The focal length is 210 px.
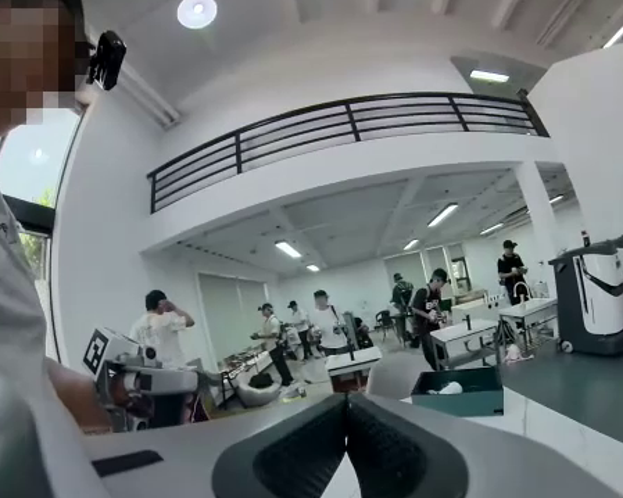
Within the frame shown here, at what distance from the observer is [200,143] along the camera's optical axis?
313.9cm

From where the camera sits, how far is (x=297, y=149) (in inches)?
103.80

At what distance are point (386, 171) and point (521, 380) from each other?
2507mm

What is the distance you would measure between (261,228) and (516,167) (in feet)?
12.938

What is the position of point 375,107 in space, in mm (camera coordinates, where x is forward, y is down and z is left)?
(2560, -1930, -773)

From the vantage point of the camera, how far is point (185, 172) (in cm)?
294.6

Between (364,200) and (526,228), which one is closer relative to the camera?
(364,200)

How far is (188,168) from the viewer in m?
2.946

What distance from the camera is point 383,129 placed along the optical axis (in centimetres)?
249.1

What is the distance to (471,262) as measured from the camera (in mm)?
4721

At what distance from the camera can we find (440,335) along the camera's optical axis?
1.901 metres

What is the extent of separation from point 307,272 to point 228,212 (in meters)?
3.353

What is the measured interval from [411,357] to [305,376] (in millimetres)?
3616

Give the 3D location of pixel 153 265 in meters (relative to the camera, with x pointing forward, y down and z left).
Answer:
(2.838, 0.153, 2.353)

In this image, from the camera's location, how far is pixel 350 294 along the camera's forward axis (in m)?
5.170

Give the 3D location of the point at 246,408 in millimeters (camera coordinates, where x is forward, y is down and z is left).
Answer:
(2752, 2485, 1156)

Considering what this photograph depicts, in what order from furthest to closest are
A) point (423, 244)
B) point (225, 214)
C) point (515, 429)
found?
point (423, 244) → point (225, 214) → point (515, 429)

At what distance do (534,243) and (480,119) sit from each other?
4.809m

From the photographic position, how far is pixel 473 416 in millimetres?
312

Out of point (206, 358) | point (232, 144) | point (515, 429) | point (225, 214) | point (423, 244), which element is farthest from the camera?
point (423, 244)

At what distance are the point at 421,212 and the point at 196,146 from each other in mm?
4278

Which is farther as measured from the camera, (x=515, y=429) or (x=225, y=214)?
(x=225, y=214)
